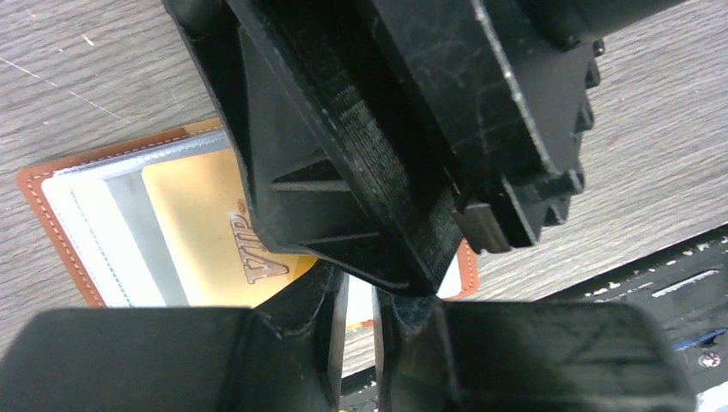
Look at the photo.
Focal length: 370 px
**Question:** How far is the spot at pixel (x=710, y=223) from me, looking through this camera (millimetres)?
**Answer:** roughly 193 millimetres

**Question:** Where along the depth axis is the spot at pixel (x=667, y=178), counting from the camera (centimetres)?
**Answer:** roughly 18 centimetres

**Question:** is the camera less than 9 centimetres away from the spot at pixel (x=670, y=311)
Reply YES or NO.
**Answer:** NO

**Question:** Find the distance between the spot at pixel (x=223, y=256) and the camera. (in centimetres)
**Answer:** roughly 13 centimetres

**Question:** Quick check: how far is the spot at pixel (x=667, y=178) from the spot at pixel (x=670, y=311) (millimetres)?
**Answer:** roughly 82 millimetres

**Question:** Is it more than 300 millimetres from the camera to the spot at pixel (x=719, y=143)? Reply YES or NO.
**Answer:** NO

